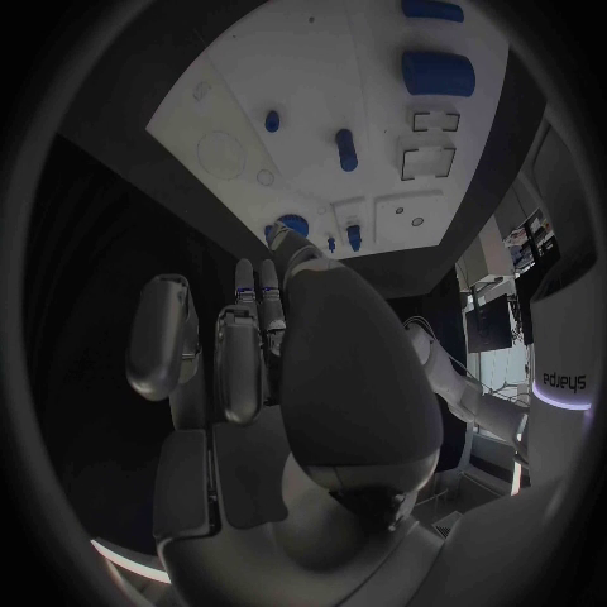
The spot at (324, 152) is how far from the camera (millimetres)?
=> 159 millimetres
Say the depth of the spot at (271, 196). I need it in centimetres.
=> 22.9 centimetres
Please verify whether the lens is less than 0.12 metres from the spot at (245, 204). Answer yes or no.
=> No
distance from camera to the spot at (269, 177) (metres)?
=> 0.200 metres
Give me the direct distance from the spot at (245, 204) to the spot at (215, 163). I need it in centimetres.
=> 7.4 centimetres
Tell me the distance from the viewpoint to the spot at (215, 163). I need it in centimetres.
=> 17.0 centimetres
